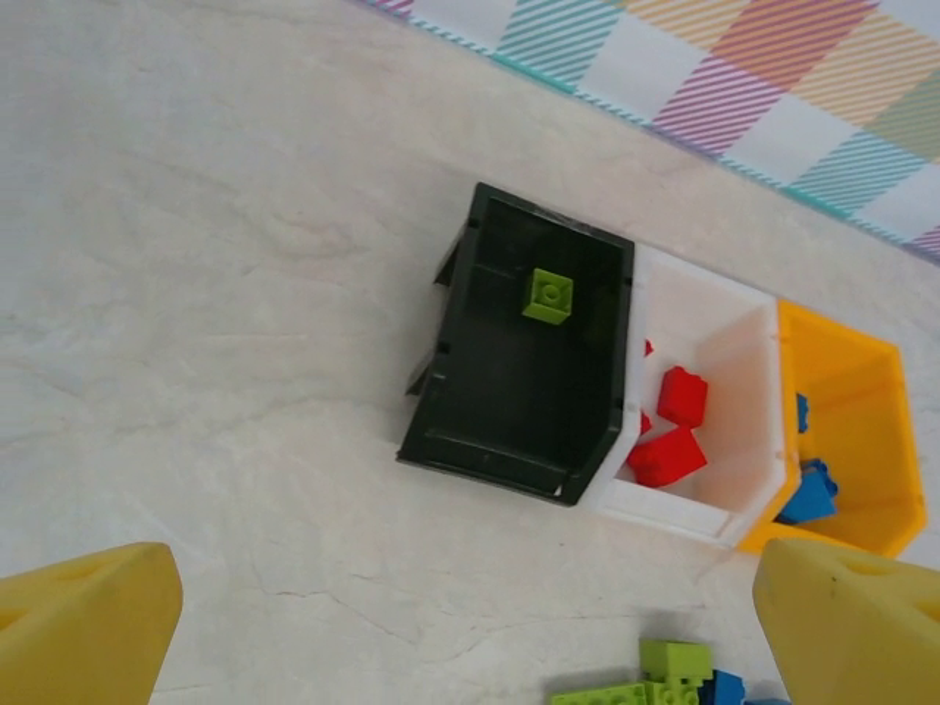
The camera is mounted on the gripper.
Operator: Please estimate how far the larger red lego at (x=661, y=461) lies ahead of the gripper tips along its pointing axis. Reply in plain English.
Robot: 0.255 metres from the fingertips.
Operator: Left or right: where is the lime green lego at (x=550, y=293) relative to the jaws? Reply in plain English.
Robot: Right for the lime green lego at (x=550, y=293).
Operator: Relative to the gripper's current aim, how far over and up or down is the small lime-green plastic brick at (x=677, y=661)? Reply in plain English.
Robot: The offset is 0.133 metres to the right and 0.252 metres down.
Operator: The larger red lego at (x=661, y=461), left or right of the fingertips, and how much? Reply in plain English.
Robot: Looks like 0.138 metres to the right.
